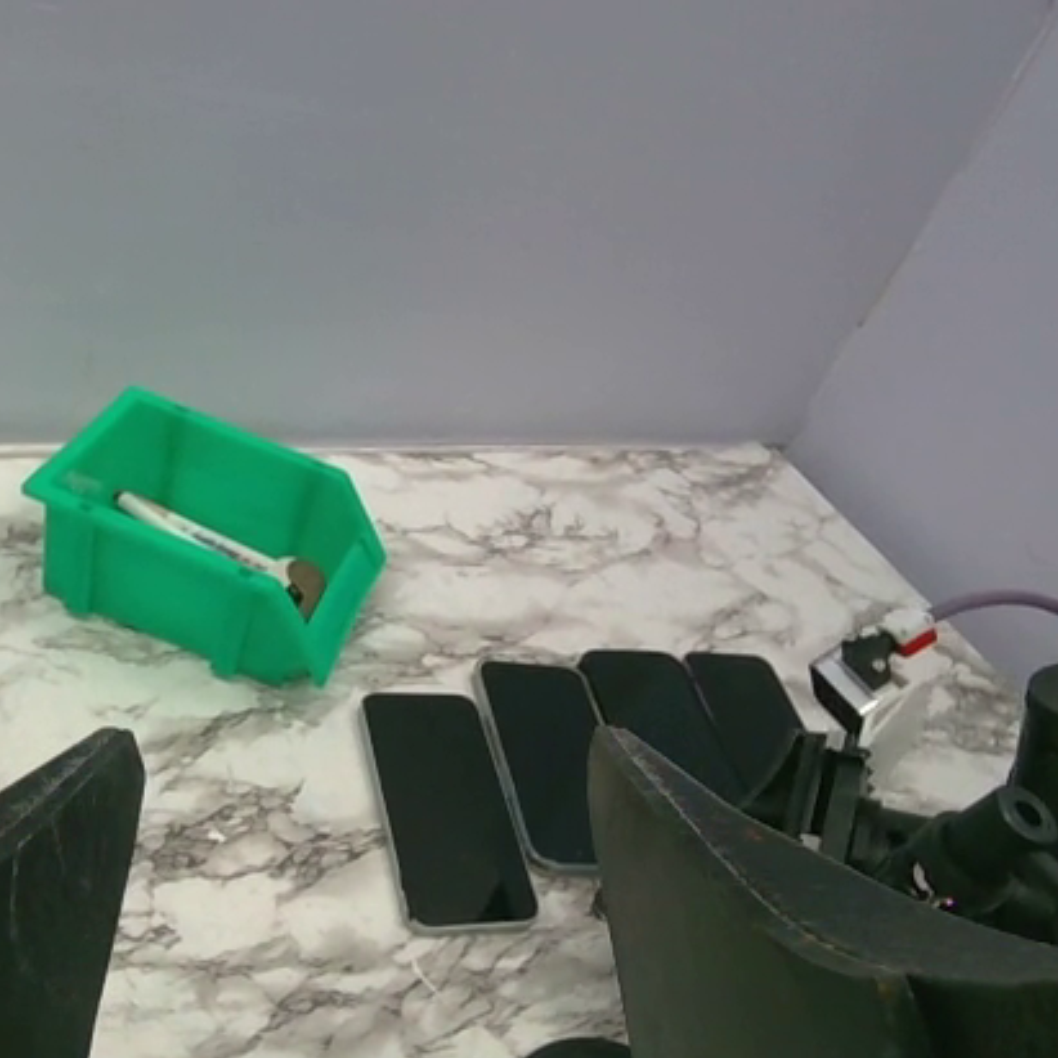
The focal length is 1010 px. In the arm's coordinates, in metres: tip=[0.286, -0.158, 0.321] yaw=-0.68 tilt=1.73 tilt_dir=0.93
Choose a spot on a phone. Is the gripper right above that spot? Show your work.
Phone: at (456, 850)
Going straight down, the gripper lands: below the picture
Gap right in the picture: about 0.114 m
Gap up in the picture: about 0.215 m
Picture right, in the arm's axes = (cos(yaw), sin(yaw)) = (cos(-0.68), sin(-0.68)) = (0.778, -0.629)
Picture up, in the arm's axes = (-sin(yaw), cos(yaw)) = (0.629, 0.778)
Move = gap right * picture right + gap up * picture up = 0.114 * (0.778, -0.629) + 0.215 * (0.629, 0.778) = (0.224, 0.096) m
Goal = tip + move = (0.286, -0.158) + (0.224, 0.096) = (0.510, -0.062) m
Length of the move = sqrt(0.224^2 + 0.096^2) = 0.244 m
Lined up (within 0.02 m)? 0.244 >= 0.02, so no
